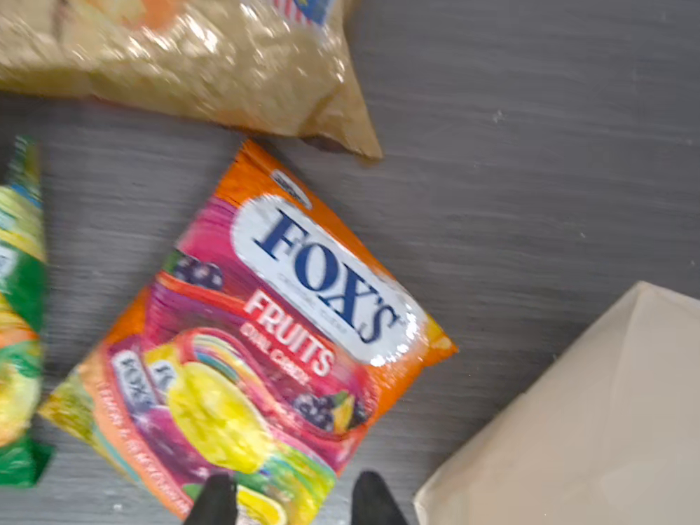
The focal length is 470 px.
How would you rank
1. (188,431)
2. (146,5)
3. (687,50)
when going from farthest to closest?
(687,50) > (188,431) > (146,5)

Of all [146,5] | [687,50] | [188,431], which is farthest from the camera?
[687,50]

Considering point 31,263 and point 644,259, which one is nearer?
point 31,263

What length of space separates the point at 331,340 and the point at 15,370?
0.440 ft

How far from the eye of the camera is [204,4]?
0.526 feet

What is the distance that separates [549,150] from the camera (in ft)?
0.871

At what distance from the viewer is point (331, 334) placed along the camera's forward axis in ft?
0.668

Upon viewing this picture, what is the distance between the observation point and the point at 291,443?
0.663 feet

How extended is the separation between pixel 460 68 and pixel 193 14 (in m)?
0.147

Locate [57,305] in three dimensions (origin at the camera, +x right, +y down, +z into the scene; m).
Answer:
(-0.143, 0.020, 0.213)

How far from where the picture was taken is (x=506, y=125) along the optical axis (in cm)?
26.0

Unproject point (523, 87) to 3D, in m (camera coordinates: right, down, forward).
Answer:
(0.090, -0.087, 0.261)

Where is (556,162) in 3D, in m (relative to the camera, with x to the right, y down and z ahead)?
(0.107, -0.051, 0.266)

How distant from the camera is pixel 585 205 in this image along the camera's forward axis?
0.888 feet

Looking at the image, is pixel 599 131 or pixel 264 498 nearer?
pixel 264 498

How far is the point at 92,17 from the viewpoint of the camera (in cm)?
15.7

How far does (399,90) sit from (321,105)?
0.238 feet

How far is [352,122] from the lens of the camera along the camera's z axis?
19.5 centimetres

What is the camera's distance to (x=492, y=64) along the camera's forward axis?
257 mm

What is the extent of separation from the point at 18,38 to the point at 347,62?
12.5 centimetres

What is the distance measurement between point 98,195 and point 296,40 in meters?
0.123

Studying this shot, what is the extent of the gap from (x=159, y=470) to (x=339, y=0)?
19.5cm

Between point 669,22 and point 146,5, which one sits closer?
point 146,5
